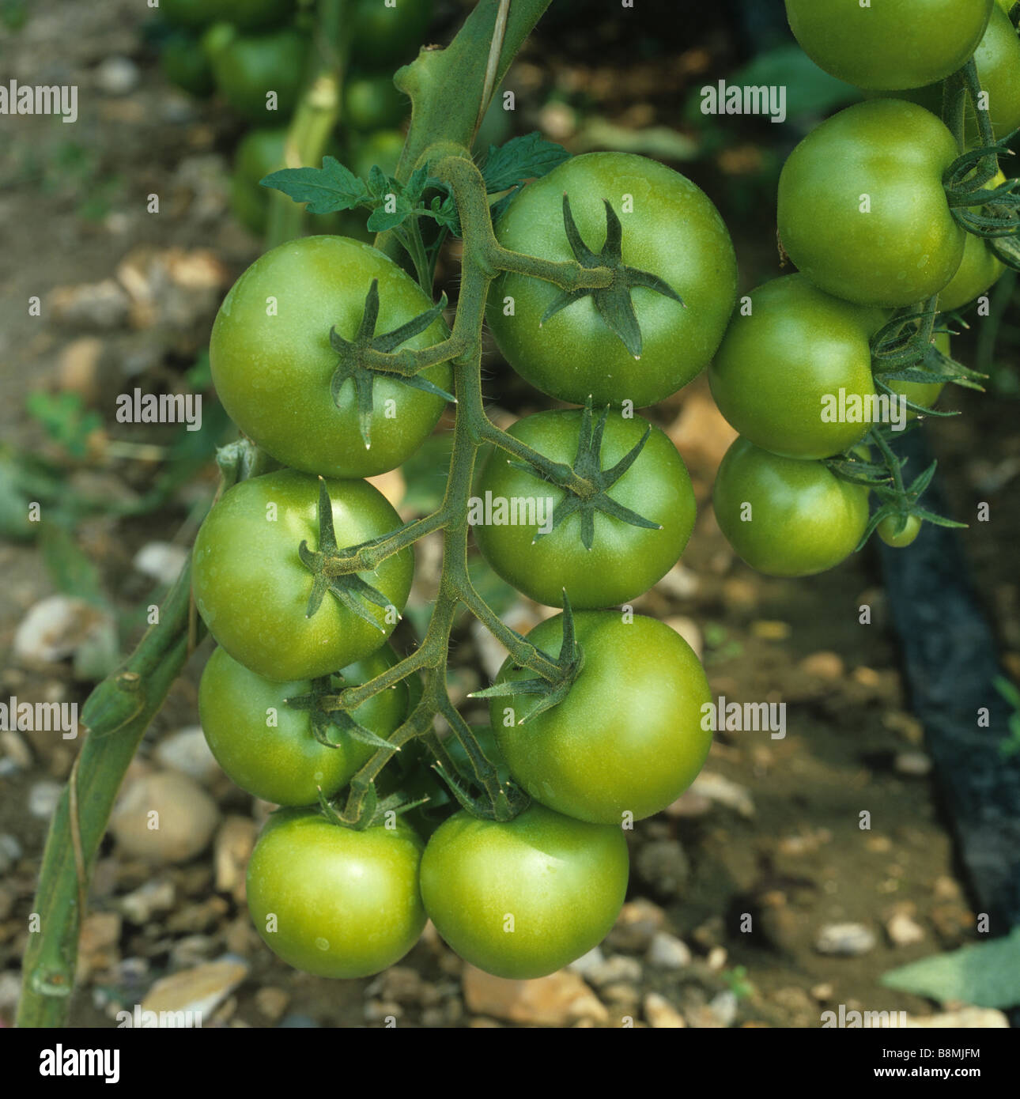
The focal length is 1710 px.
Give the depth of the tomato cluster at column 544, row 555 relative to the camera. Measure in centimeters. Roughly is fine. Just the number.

47

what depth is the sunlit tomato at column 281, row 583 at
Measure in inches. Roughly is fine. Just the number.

18

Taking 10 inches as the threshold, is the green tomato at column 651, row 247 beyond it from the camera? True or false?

True.

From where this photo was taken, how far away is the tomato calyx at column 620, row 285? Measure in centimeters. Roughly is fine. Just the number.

45

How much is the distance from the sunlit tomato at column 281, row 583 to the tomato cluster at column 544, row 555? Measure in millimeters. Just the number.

72

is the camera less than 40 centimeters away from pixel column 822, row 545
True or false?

False.

